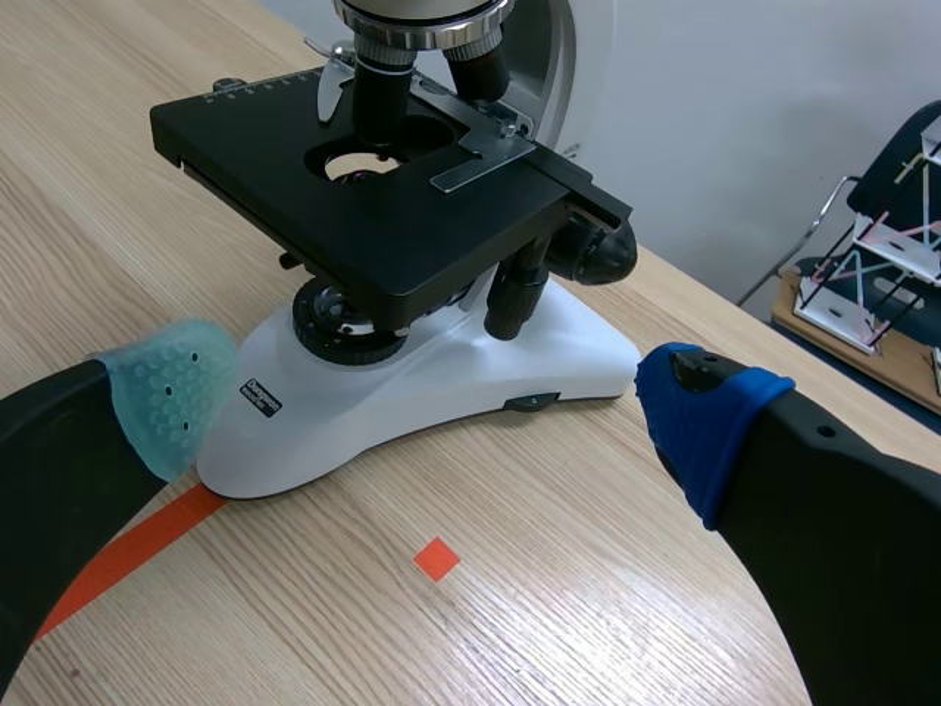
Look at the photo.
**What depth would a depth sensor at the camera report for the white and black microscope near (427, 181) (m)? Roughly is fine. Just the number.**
0.23

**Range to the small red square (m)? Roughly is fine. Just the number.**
0.32

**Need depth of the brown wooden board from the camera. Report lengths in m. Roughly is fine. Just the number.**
1.09

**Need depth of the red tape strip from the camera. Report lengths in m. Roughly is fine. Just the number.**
0.30

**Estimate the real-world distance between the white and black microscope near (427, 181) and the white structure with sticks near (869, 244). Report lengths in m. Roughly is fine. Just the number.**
1.15

